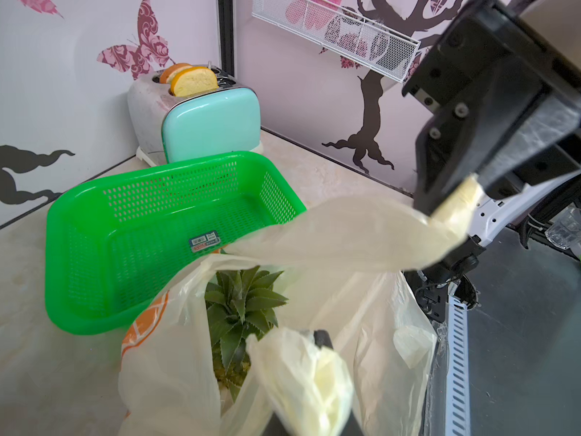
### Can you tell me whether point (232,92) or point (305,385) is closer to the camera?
Point (305,385).

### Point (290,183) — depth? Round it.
Approximately 66 cm.

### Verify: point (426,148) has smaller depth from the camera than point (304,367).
No.

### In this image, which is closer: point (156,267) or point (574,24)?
Point (574,24).

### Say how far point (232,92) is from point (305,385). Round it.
Approximately 58 cm.

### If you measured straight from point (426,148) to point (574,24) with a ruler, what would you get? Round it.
Approximately 8 cm.

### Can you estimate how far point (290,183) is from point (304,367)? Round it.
Approximately 61 cm.

